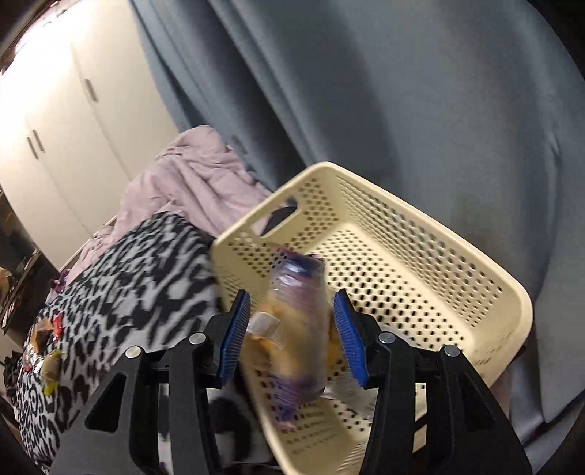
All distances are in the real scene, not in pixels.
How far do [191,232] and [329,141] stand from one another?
20.4 centimetres

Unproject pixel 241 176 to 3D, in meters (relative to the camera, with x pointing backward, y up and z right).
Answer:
(-0.719, 0.211, -0.162)

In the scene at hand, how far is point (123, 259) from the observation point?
0.265m

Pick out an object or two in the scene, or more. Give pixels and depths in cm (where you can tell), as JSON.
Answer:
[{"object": "cream perforated basket", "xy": [421, 256], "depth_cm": 19.1}, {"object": "blurry blue snack pack", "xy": [296, 329]}]

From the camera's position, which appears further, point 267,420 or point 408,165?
point 408,165

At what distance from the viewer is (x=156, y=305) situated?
178 millimetres

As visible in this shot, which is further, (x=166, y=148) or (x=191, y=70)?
(x=166, y=148)

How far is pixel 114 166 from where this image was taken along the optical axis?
0.930 meters

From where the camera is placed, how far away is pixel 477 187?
0.435 ft

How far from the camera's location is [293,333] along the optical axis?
0.512 ft

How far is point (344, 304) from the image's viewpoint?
0.100 metres

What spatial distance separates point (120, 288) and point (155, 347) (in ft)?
0.434

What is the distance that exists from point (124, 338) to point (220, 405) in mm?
127

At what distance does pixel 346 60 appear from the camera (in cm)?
19.3

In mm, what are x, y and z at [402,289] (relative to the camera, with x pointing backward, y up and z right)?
(-232, -58, 129)

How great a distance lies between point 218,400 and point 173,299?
0.105 m

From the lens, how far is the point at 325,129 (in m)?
0.254

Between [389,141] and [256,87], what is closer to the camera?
[389,141]
